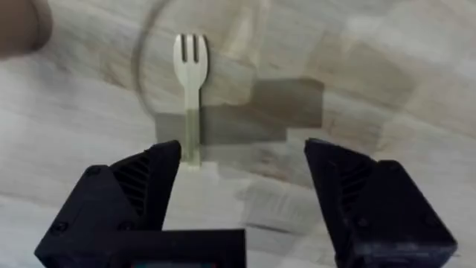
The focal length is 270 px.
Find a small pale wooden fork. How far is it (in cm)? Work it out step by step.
Pixel: (190, 82)
Endpoints: (191, 34), (191, 166)
Size in pixels = 166 − 34 = 132 px
Physical size ≈ 11.2 cm
Distance = focal length × physical size / size in pixels = 270 × 11.2 / 132 = 22.9 cm
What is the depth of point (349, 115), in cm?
23.0
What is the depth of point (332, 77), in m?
0.216
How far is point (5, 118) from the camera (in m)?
0.222
